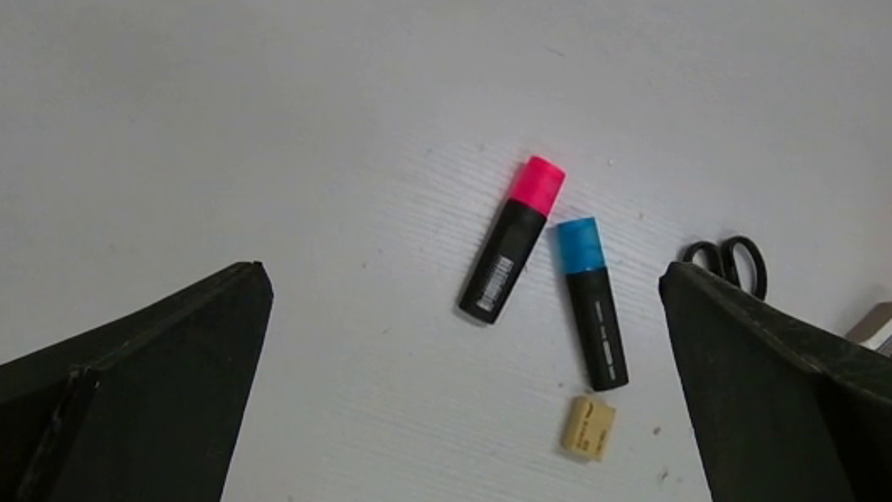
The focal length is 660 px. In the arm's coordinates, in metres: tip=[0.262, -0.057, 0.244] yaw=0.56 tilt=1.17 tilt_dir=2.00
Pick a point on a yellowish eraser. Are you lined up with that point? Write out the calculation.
Yellowish eraser: pixel (590, 423)
Spot straight below the gripper: (354, 336)
Offset right in the picture ≈ 0.137 m
Offset up in the picture ≈ -0.048 m
Picture right, in the arm's axes = (cos(yaw), sin(yaw)) = (cos(0.56), sin(0.56)) = (0.847, 0.531)
Picture up, in the arm's axes = (-sin(yaw), cos(yaw)) = (-0.531, 0.847)
Move = offset right * picture right + offset up * picture up = 0.137 * (0.847, 0.531) + (-0.048) * (-0.531, 0.847) = (0.142, 0.032) m
New position = tip + move = (0.262, -0.057) + (0.142, 0.032) = (0.404, -0.025) m
Length of the move = sqrt(0.142^2 + 0.032^2) = 0.146 m
Lined up (within 0.02 m)? 0.146 >= 0.02, so no
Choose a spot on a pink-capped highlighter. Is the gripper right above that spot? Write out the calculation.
Pink-capped highlighter: pixel (522, 218)
Spot straight below the gripper: (354, 336)
Offset right in the picture ≈ 0.093 m
Offset up in the picture ≈ 0.069 m
Picture right, in the arm's axes = (cos(yaw), sin(yaw)) = (cos(0.56), sin(0.56)) = (0.847, 0.531)
Picture up, in the arm's axes = (-sin(yaw), cos(yaw)) = (-0.531, 0.847)
Move = offset right * picture right + offset up * picture up = 0.093 * (0.847, 0.531) + 0.069 * (-0.531, 0.847) = (0.042, 0.108) m
New position = tip + move = (0.262, -0.057) + (0.042, 0.108) = (0.304, 0.051) m
Length of the move = sqrt(0.042^2 + 0.108^2) = 0.116 m
Lined up (within 0.02 m)? 0.116 >= 0.02, so no
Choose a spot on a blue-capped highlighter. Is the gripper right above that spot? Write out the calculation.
Blue-capped highlighter: pixel (578, 235)
Spot straight below the gripper: (354, 336)
Offset right in the picture ≈ 0.130 m
Offset up in the picture ≈ 0.061 m
Picture right, in the arm's axes = (cos(yaw), sin(yaw)) = (cos(0.56), sin(0.56)) = (0.847, 0.531)
Picture up, in the arm's axes = (-sin(yaw), cos(yaw)) = (-0.531, 0.847)
Move = offset right * picture right + offset up * picture up = 0.130 * (0.847, 0.531) + 0.061 * (-0.531, 0.847) = (0.078, 0.121) m
New position = tip + move = (0.262, -0.057) + (0.078, 0.121) = (0.340, 0.064) m
Length of the move = sqrt(0.078^2 + 0.121^2) = 0.144 m
Lined up (within 0.02 m)? 0.144 >= 0.02, so no
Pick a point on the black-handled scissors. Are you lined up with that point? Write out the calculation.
Black-handled scissors: pixel (717, 257)
Spot straight below the gripper: (354, 336)
Offset right in the picture ≈ 0.235 m
Offset up in the picture ≈ 0.055 m
Picture right, in the arm's axes = (cos(yaw), sin(yaw)) = (cos(0.56), sin(0.56)) = (0.847, 0.531)
Picture up, in the arm's axes = (-sin(yaw), cos(yaw)) = (-0.531, 0.847)
Move = offset right * picture right + offset up * picture up = 0.235 * (0.847, 0.531) + 0.055 * (-0.531, 0.847) = (0.170, 0.171) m
New position = tip + move = (0.262, -0.057) + (0.170, 0.171) = (0.432, 0.114) m
Length of the move = sqrt(0.170^2 + 0.171^2) = 0.241 m
Lined up (within 0.02 m)? 0.241 >= 0.02, so no
